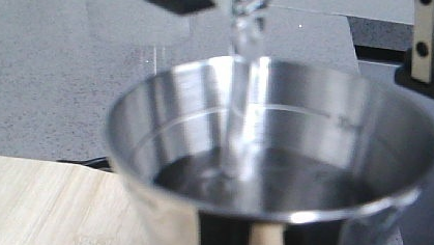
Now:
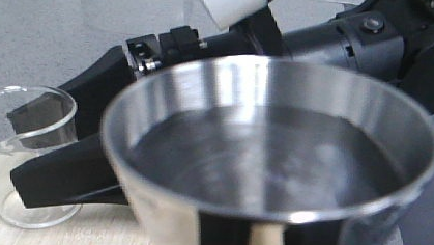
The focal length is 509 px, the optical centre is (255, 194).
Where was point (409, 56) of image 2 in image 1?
moved
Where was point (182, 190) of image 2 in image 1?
moved
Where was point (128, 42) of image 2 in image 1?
moved
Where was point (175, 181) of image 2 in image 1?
moved
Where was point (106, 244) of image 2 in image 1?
out of view
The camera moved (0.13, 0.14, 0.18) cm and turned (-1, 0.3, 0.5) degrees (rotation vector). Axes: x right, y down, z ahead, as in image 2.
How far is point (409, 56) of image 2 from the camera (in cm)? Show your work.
Same point in image 1: it moved, so can't triangulate
Depth ≈ 27.6 cm
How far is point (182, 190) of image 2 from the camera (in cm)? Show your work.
Same point in image 1: it moved, so can't triangulate
Depth ≈ 8.7 cm
